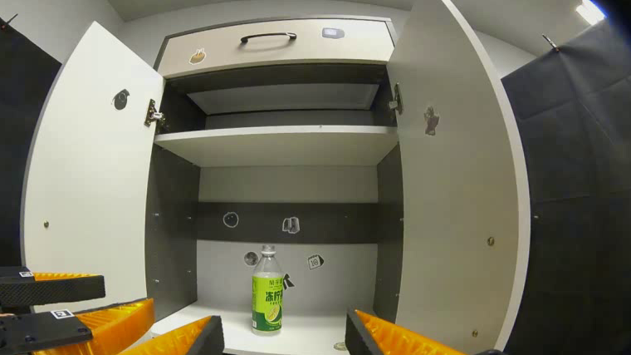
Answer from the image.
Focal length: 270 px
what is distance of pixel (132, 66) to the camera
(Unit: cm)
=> About 35.4 cm.
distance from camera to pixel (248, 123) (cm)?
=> About 74.7 cm.
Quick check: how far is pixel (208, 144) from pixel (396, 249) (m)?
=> About 0.452 m.
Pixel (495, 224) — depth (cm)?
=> About 18.5 cm.
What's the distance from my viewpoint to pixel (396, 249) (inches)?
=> About 19.7 in.
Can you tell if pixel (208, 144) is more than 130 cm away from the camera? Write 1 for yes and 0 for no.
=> 0
